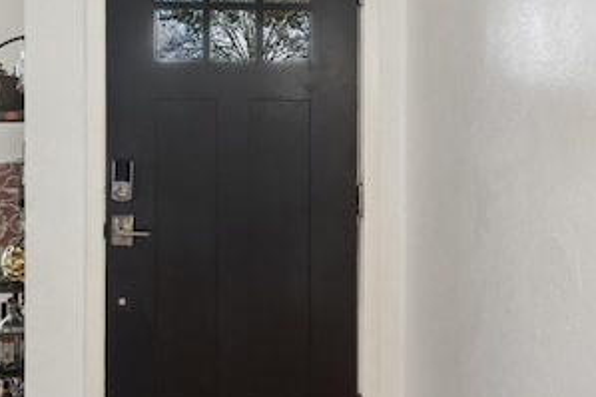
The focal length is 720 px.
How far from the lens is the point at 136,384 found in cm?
279

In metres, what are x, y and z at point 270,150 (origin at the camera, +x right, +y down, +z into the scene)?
(-0.11, -0.19, 2.77)

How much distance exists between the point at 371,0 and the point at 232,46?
1.84ft

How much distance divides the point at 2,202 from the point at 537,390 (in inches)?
82.8

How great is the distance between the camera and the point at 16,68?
321cm

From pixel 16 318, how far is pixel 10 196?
52 centimetres

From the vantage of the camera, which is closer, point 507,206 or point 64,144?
point 507,206

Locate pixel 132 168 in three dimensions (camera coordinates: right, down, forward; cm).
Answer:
(-63, -12, 271)

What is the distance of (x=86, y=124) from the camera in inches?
104

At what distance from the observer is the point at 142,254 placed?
276cm

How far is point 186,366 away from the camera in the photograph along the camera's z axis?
2.81 metres

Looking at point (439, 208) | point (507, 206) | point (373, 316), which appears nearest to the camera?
point (507, 206)

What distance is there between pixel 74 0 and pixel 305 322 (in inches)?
59.0

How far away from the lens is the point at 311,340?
113 inches

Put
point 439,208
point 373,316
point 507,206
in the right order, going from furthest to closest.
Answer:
point 373,316 → point 439,208 → point 507,206

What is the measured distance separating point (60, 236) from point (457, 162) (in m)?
1.46

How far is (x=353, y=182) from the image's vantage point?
2.83m

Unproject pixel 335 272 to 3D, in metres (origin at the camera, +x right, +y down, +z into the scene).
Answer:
(0.14, 0.28, 2.85)

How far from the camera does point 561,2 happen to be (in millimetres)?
1568

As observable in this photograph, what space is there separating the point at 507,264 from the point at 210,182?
123cm

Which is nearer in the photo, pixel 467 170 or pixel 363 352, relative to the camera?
pixel 467 170

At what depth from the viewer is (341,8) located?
2735 mm

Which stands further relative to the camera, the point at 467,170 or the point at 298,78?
the point at 298,78
